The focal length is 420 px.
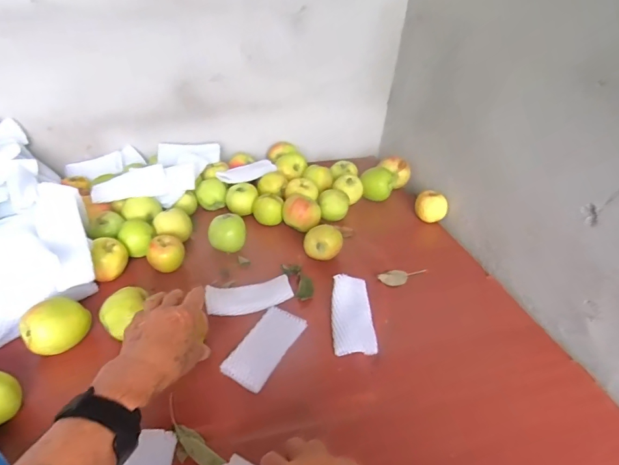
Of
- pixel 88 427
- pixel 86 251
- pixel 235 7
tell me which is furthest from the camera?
pixel 235 7

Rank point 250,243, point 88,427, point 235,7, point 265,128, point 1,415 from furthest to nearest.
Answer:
point 265,128, point 235,7, point 250,243, point 1,415, point 88,427

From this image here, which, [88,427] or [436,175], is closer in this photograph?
[88,427]

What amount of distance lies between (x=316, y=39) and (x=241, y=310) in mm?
589

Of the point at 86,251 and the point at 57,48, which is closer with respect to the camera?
the point at 86,251

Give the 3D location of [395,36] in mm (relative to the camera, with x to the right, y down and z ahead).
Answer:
(169, -391, 896)

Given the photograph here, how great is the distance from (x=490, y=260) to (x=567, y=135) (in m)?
0.227

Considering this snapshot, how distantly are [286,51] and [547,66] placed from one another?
47.0 cm

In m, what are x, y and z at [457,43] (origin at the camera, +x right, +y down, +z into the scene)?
(0.245, -0.313, 0.751)

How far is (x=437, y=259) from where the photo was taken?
2.280 ft

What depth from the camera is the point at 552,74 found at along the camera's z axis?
0.579 metres

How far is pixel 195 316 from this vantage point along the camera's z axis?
418 millimetres

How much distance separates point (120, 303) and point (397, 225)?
1.680ft

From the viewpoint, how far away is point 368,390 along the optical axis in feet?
1.601

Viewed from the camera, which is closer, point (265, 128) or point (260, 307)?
point (260, 307)

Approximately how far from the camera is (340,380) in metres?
0.491

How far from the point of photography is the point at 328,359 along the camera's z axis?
1.686ft

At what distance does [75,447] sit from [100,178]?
0.628 meters

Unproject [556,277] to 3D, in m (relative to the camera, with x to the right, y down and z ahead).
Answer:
(0.331, 0.064, 0.588)

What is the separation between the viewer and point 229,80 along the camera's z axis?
84.4 centimetres

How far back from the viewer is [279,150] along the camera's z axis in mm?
910

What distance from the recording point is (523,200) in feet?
2.089

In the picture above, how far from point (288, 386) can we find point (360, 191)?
1.450 feet
